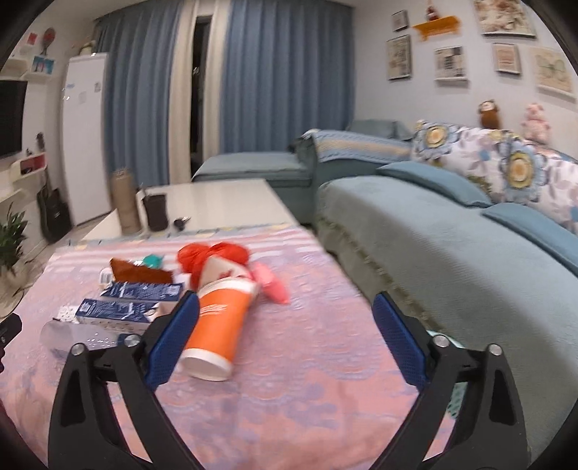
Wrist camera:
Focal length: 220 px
### How far from the camera would you say the white tabletop at pixel (224, 206) is?
0.736 m

### Straight-line distance, the dark cup at pixel (155, 213) to the orange cup at pixel (220, 325)?
0.456 m

### how far the white tabletop at pixel (224, 206) from the beige cylinder at pixel (124, 202)
0.342 m

### Give me the range from the camera to the pink wrapper at pixel (274, 285).
0.297 m

### What's the z-distance of the orange cup at pixel (220, 325) from the camera?
0.207 m

### The pink wrapper at pixel (274, 285) from the surface at (410, 399), distance?
0.228 m

### Which of the surface at (135, 290) and the beige cylinder at pixel (124, 202) is at the front, depth-wise?
the surface at (135, 290)

